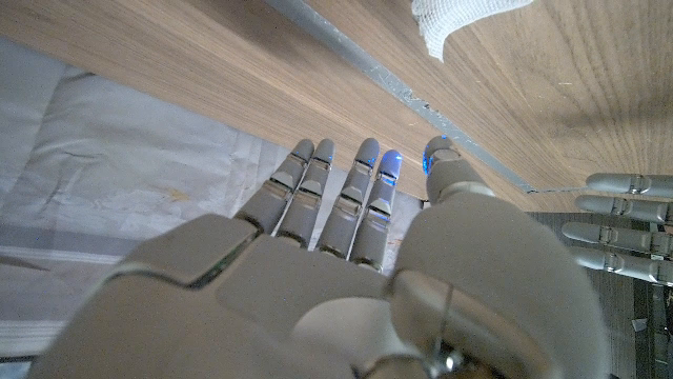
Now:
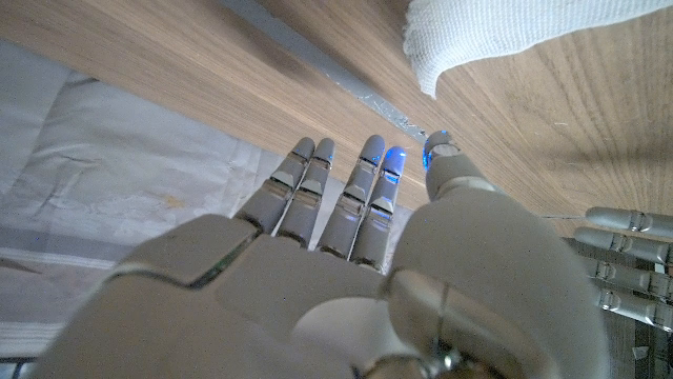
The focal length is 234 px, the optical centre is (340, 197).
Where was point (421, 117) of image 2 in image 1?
[425, 88]
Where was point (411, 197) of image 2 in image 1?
[412, 181]
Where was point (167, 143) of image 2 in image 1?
[168, 136]
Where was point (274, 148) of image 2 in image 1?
[275, 138]
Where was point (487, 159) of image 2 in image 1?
[490, 130]
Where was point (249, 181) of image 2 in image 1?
[252, 172]
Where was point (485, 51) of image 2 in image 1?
[493, 6]
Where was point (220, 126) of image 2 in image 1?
[220, 117]
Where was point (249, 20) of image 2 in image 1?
out of view
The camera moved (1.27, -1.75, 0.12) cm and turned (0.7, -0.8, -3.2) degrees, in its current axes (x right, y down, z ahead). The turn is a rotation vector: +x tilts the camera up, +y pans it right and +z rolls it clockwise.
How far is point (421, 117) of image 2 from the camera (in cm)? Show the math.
Same point in image 1: (425, 88)
Lens distortion: small, but non-square pixels can throw off triangulation
Estimated depth ≈ 21.2 cm
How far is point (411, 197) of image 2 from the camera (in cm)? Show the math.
Same point in image 1: (412, 181)
Lens distortion: small
Corrected for the turn = (412, 181) rotated by (-0.7, 0.8, 3.2) degrees = (416, 188)
Disparity in y = 188 - 197 = -9 px, too small to triangulate
Estimated depth ≈ 51.0 cm
